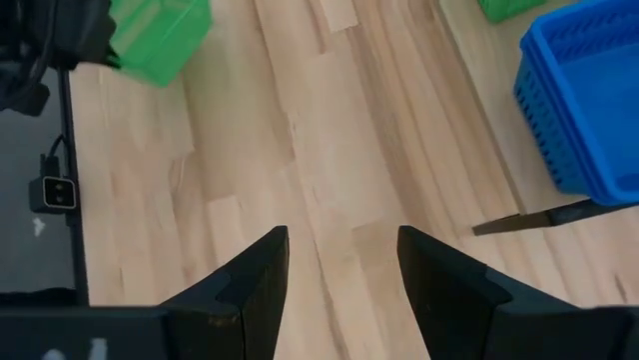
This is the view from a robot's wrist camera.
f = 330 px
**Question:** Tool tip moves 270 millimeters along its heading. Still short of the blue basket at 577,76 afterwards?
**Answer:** No

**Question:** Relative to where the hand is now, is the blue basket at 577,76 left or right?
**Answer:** Right

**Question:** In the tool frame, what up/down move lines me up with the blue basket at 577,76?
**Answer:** 46 millimeters up

